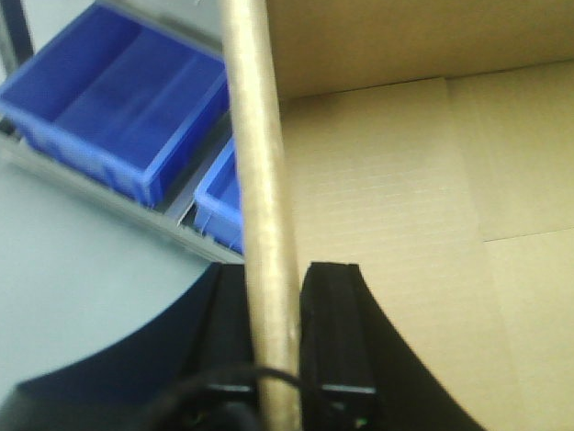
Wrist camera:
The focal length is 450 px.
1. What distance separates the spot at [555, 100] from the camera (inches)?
13.0 inches.
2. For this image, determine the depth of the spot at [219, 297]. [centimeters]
9.7 centimeters.
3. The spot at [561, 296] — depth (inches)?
12.1 inches.
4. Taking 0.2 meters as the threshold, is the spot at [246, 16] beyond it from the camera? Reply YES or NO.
NO.
